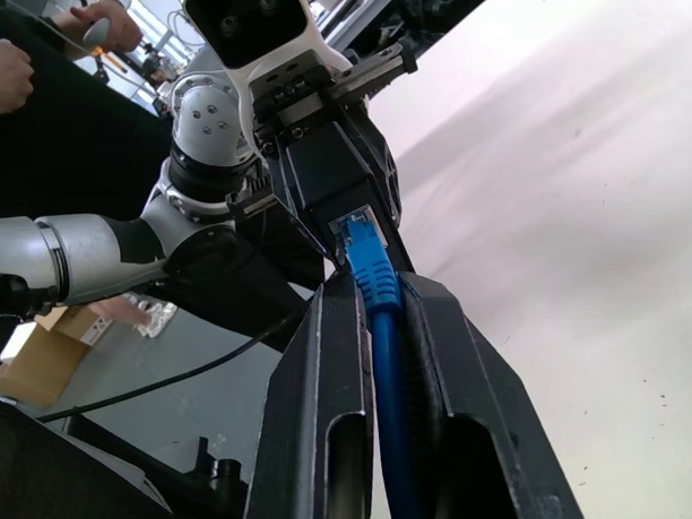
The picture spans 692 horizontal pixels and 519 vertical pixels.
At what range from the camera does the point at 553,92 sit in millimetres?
348

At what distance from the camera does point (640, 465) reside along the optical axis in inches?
6.85

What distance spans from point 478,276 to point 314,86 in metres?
0.173

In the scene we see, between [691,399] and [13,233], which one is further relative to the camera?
[13,233]

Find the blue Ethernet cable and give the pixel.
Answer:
(373, 267)

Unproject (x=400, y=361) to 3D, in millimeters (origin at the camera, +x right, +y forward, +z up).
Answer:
(9, 77, -18)

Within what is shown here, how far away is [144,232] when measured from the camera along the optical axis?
1.083ft

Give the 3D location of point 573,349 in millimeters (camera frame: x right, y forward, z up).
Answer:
(112, 219, -45)

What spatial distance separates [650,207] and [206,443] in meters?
0.604

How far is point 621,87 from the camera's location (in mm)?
298

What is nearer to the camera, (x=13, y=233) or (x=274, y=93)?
(x=274, y=93)

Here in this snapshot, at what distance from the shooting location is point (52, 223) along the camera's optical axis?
0.976 feet

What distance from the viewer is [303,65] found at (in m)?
0.180

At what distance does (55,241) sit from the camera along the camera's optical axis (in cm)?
29.0

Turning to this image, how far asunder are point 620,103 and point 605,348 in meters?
0.176

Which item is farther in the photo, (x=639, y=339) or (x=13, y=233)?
(x=13, y=233)

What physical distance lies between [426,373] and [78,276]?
298 mm

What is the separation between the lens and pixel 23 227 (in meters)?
0.285
